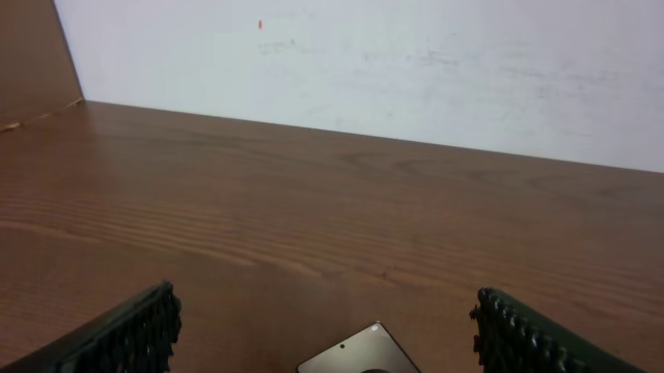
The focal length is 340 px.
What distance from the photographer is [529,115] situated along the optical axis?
1.887ft

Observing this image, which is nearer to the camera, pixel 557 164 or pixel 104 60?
pixel 557 164

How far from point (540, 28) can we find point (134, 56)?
69.6 cm

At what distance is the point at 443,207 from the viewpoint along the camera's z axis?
1.432 feet

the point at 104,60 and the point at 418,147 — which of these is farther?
the point at 104,60

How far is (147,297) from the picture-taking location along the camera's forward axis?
0.082 meters

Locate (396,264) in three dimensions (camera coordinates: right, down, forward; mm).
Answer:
(63, 79, 342)

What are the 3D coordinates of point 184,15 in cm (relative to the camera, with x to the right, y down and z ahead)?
(-25.7, -29.5, 57.2)

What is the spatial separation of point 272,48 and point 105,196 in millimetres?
349

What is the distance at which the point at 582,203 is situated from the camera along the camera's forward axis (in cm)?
47.9

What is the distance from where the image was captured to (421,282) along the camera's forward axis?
0.324 m

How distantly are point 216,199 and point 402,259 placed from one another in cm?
23.1

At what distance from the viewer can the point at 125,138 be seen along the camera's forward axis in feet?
1.757

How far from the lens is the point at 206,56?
60.0cm

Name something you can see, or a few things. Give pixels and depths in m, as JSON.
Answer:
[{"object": "white wall", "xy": [415, 62], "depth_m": 0.554}]

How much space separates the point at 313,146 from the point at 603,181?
0.477 meters

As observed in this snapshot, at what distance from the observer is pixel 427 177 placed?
1.644 ft

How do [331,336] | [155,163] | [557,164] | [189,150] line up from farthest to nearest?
[557,164]
[189,150]
[155,163]
[331,336]
